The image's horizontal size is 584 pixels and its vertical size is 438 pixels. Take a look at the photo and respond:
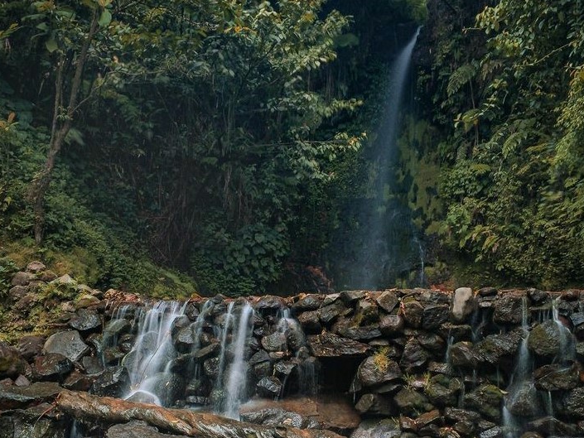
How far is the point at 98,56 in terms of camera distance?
1190 cm

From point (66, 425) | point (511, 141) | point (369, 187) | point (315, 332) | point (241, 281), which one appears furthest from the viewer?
point (369, 187)

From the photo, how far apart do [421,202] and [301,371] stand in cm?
788

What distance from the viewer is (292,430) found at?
5.50m

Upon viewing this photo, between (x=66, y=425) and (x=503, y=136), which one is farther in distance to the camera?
(x=503, y=136)

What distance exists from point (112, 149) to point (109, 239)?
2.94 meters

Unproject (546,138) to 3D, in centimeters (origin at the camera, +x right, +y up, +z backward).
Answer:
(500, 158, -1034)

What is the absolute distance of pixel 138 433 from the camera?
519cm

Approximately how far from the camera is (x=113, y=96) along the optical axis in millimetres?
12291

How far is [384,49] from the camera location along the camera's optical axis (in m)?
16.1

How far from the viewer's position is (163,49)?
1181cm

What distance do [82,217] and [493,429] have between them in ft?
28.2

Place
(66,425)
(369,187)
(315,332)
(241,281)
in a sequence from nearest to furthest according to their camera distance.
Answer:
(66,425) → (315,332) → (241,281) → (369,187)

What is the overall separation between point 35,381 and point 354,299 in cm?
430

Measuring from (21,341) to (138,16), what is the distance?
6.67 m

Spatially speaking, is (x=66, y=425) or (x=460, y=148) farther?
(x=460, y=148)

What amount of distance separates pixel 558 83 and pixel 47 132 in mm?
10861

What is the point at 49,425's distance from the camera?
5858mm

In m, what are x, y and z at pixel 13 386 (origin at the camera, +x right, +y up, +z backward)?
(-3.36, -2.02, -6.36)

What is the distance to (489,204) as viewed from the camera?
36.9 feet

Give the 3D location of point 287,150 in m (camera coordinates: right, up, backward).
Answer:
(-0.10, 1.69, -12.94)

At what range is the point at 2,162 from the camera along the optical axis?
32.1 ft
